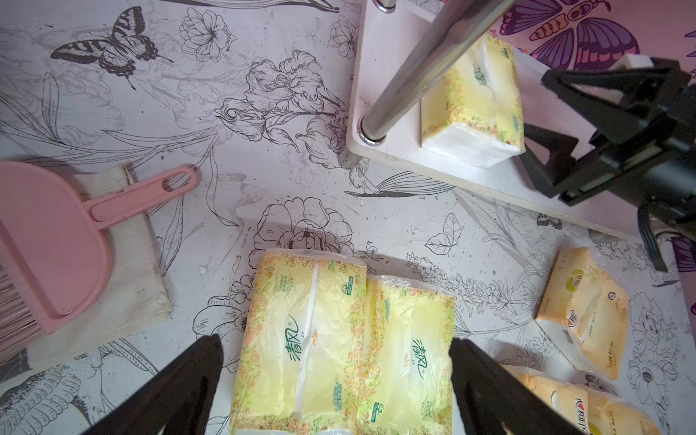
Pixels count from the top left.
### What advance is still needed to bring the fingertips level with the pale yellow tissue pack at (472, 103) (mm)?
166 millimetres

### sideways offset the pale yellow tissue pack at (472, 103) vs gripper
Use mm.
right: 117 millimetres

